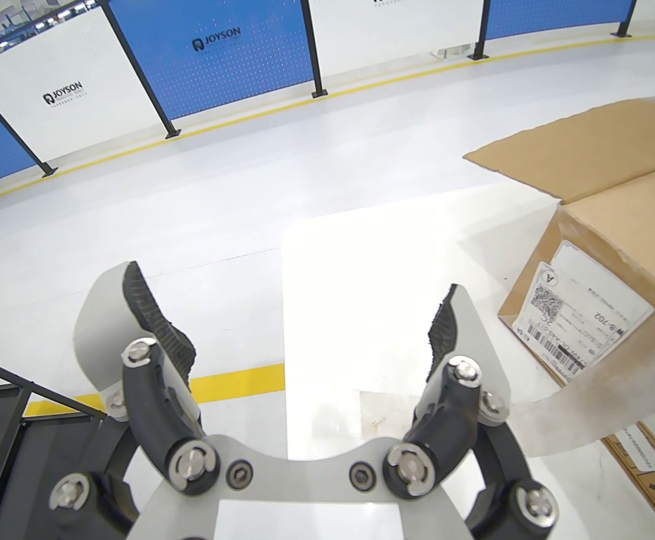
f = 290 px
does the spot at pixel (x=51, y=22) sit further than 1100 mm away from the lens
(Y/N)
Y
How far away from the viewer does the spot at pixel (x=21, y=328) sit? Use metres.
Maybe 1.312 m.
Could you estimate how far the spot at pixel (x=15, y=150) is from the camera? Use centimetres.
Around 235.8 cm.
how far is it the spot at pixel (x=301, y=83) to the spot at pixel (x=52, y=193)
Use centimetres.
Around 241.5 cm, point to point.
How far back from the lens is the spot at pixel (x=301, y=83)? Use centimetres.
Roughly 255.5 cm from the viewpoint.
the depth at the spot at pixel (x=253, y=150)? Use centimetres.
The spot at pixel (x=253, y=150) sits about 213.2 cm away.
